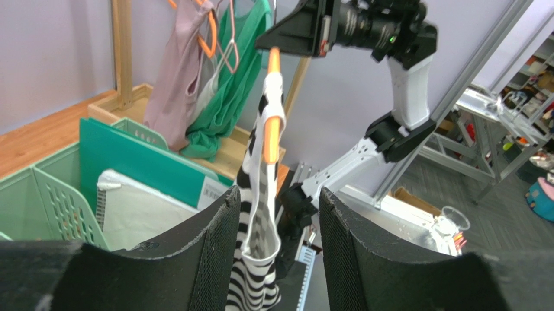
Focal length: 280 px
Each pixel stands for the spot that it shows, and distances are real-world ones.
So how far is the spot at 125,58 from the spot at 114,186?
Roughly 59.3 cm in a straight line.
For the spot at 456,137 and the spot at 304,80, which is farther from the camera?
The spot at 456,137 is the more distant one.
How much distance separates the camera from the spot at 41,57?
The depth is 73.5 cm.
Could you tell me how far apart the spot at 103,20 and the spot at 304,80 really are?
~65.6 cm
